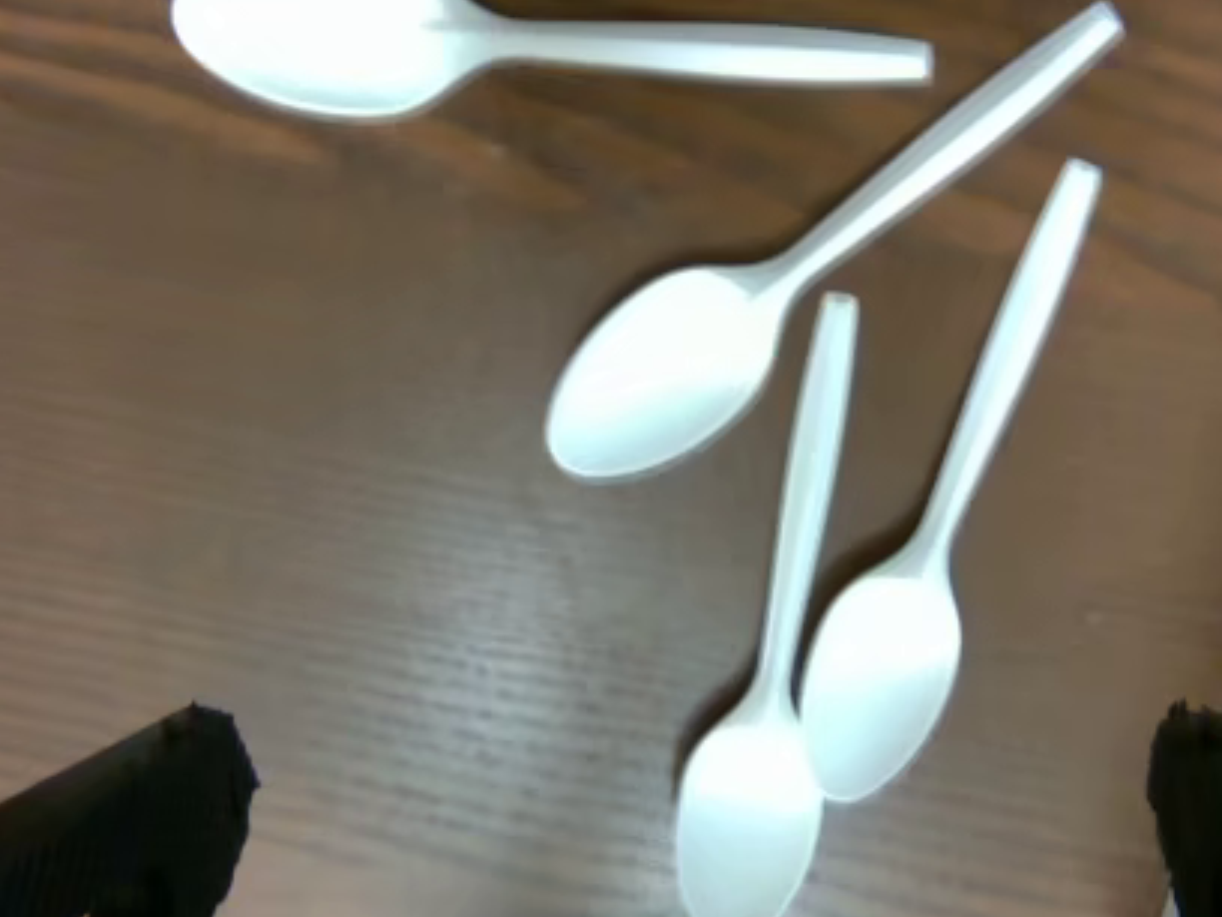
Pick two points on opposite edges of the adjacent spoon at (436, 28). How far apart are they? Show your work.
True size ~ 14.0 cm
Endpoints: (175, 28), (804, 28)
Size in pixels = 804 - 175 = 629 px
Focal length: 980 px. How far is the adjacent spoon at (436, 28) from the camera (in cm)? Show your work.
Depth = focal length * true size / size in pixels = 980 * 14.0 / 629 = 21.8 cm
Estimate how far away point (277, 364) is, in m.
0.24
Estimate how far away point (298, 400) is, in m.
0.24
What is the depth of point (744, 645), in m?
0.25
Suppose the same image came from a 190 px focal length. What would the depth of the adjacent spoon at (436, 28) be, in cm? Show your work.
Depth = focal length * true size / size in pixels = 190 * 14.0 / 629 = 4.2 cm
